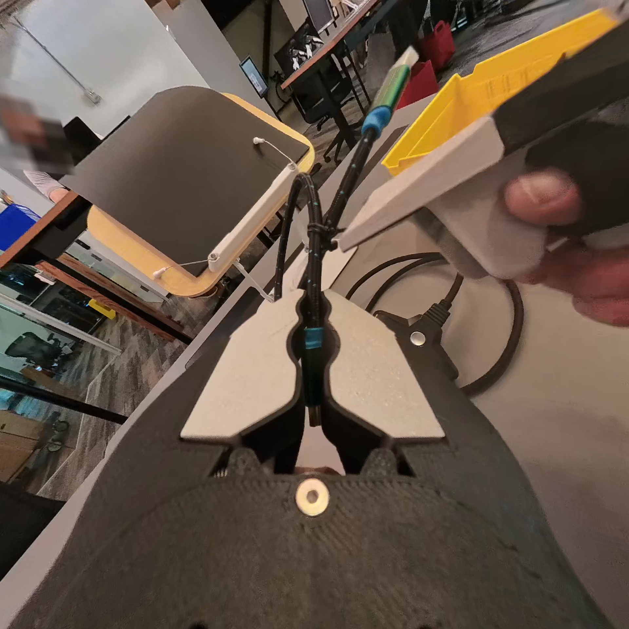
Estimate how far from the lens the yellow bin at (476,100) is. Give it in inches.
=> 17.1 inches
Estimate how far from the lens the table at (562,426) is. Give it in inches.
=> 7.9 inches
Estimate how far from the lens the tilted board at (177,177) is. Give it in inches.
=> 16.9 inches
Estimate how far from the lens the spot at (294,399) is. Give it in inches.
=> 2.8 inches
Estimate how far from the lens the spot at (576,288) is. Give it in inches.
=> 4.7 inches
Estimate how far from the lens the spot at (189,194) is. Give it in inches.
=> 16.4 inches
